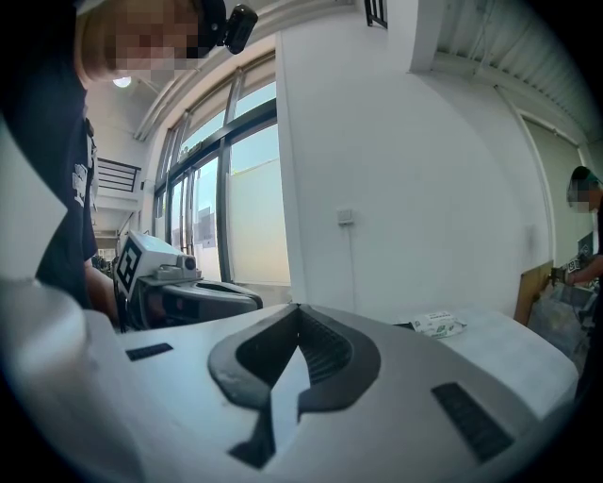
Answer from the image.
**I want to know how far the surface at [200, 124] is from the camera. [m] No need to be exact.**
1.9

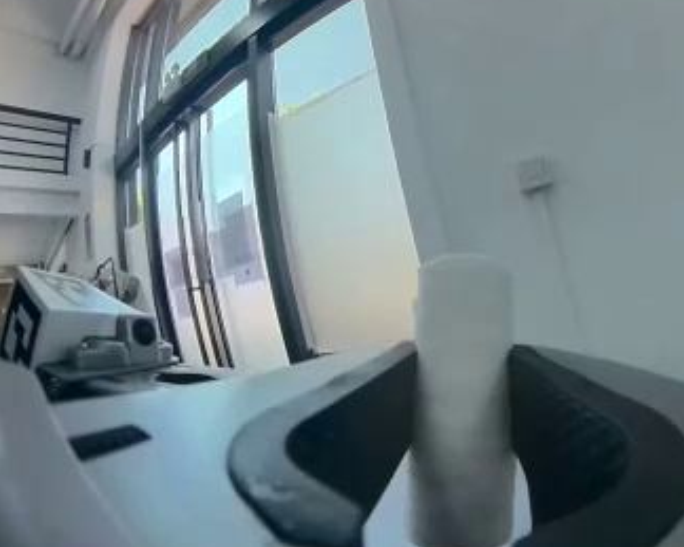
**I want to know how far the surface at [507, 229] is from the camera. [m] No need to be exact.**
0.7

